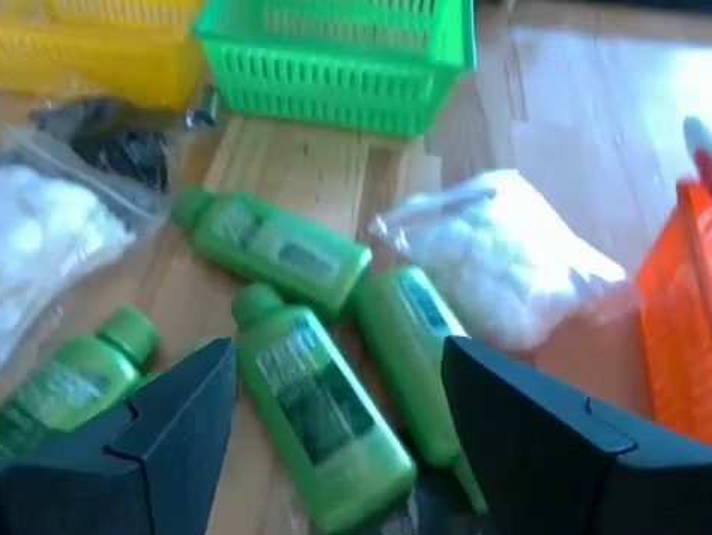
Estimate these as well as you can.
- Please check if the fingers are aligned to the cap @ (259, 301) within 0.81 inches.
- nope
- Can you tell me the distance from the gripper's fingers to the small green bottle @ (92, 373)? [inches]
- 4.5 inches
- The cap @ (259, 301): still ahead of the fingertips after they advance 2 inches in the direction they face?
- yep
